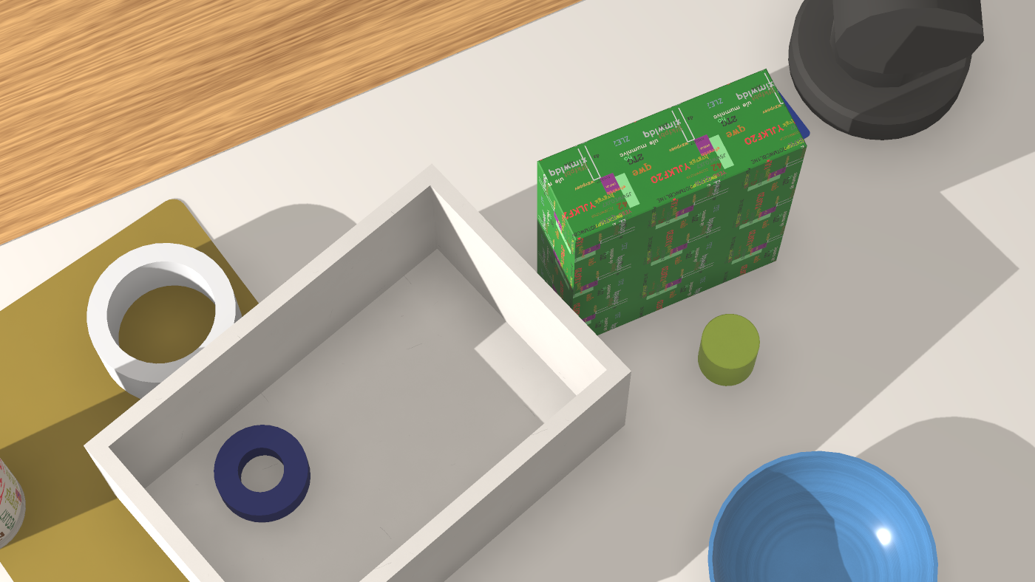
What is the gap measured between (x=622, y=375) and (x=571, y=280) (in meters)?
0.07

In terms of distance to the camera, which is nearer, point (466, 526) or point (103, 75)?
point (466, 526)

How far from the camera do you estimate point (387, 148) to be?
1705mm

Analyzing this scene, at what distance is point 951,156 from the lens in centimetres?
169.9

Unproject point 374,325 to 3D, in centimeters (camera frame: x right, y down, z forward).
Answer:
(-10.2, 2.5, 165.2)

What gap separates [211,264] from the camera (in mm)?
1621

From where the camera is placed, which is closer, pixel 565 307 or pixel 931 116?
pixel 565 307

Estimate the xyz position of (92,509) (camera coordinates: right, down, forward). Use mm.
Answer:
(-297, 152, 1609)

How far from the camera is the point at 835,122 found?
1.69 meters

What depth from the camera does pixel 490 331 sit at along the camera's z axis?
1.65 meters

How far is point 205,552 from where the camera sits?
1.59 metres

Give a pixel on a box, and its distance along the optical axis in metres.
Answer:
(668, 203), 1.468 metres

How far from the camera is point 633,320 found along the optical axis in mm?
1655

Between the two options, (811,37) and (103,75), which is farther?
(103,75)

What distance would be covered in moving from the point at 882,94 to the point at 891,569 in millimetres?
349

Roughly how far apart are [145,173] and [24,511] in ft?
3.59

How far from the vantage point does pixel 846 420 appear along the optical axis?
1628 millimetres

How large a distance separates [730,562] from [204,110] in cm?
128.6
